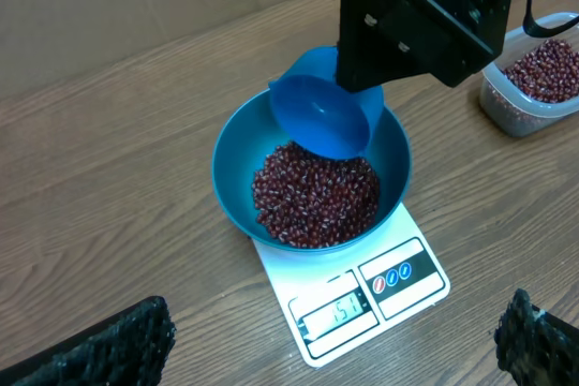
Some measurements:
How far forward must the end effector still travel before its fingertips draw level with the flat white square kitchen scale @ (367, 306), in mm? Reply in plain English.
The forward distance from the fingertips along the gripper's axis to the flat white square kitchen scale @ (367, 306) is 173 mm.
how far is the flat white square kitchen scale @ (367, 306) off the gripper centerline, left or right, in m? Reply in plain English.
To line the gripper up with the flat white square kitchen scale @ (367, 306), it needs to move 0.024 m to the right.
